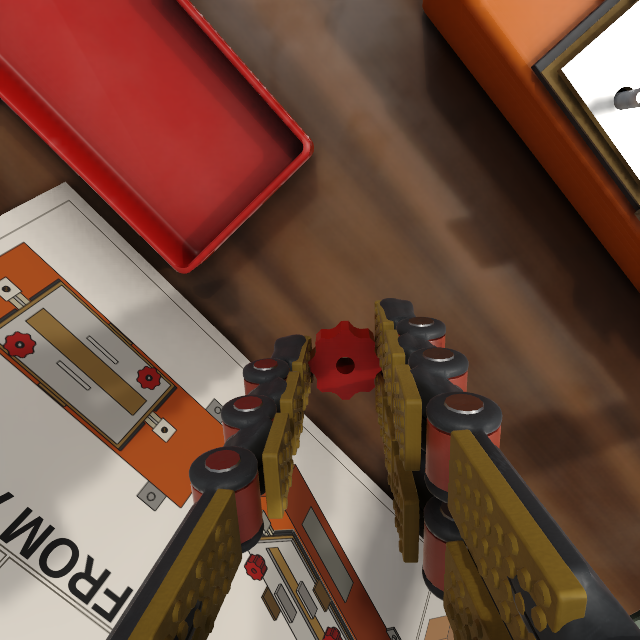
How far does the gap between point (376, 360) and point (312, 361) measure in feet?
0.074

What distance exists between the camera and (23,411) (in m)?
0.204

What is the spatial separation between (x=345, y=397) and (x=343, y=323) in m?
0.027

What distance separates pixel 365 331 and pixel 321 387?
0.026m

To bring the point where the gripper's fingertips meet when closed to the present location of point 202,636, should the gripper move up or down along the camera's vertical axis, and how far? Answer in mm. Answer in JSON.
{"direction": "down", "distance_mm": 34}

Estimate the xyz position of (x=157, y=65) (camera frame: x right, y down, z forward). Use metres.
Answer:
(-0.078, -0.123, 0.238)

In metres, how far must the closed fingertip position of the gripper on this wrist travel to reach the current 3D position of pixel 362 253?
0.114

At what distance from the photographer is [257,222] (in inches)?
10.37

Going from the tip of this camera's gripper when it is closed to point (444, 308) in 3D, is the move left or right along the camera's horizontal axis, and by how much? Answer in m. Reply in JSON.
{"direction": "right", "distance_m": 0.061}

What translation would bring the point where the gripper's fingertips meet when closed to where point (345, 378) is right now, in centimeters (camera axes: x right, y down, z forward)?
(0.1, 0.1, 1.0)

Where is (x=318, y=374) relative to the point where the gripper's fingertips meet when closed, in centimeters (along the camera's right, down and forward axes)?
(-0.8, -0.1, 1.0)

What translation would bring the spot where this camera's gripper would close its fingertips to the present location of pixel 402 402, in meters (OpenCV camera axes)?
(0.010, -0.002, -0.060)

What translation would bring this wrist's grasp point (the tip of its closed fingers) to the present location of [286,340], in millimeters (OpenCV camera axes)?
(-20, -13, 9)

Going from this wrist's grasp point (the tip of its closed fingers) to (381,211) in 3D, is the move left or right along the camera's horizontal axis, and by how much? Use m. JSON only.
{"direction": "right", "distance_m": 0.024}

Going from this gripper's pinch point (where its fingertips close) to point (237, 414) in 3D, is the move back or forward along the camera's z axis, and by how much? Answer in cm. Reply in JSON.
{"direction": "back", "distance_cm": 4.0}

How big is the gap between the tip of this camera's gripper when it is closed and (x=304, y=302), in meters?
0.114

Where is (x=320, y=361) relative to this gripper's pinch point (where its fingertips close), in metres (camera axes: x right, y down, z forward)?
(-0.008, -0.005, 0.008)

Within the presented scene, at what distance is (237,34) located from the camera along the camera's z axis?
23.5 centimetres

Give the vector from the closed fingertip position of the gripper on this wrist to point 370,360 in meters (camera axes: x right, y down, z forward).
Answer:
(0.010, -0.006, 0.007)

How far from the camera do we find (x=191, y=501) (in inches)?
9.14
